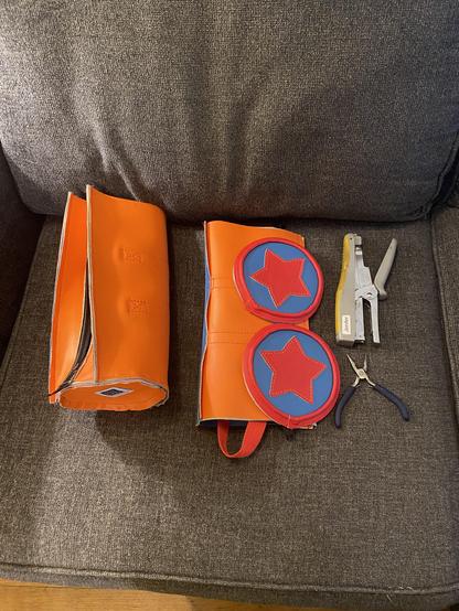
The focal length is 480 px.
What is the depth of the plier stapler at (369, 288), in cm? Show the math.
Edge pixels: (358, 235), (343, 344)
True span ≈ 20.0 cm
Span in the image = √((358 − 343)² + (344 − 235)²) = 110 px
Depth = focal length × true span / span in the image = 480 × 20.0 / 110 = 87.3 cm
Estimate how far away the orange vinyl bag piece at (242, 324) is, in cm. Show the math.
Edge pixels: (254, 226), (248, 422)
True span ≈ 33.4 cm
Span in the image = √((254 − 248)² + (422 − 226)²) = 196 px
Depth = focal length × true span / span in the image = 480 × 33.4 / 196 = 81.8 cm
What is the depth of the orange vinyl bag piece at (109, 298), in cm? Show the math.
Edge pixels: (111, 195), (106, 411)
True span ≈ 35.0 cm
Span in the image = √((111 − 106)² + (411 − 195)²) = 216 px
Depth = focal length × true span / span in the image = 480 × 35.0 / 216 = 77.8 cm
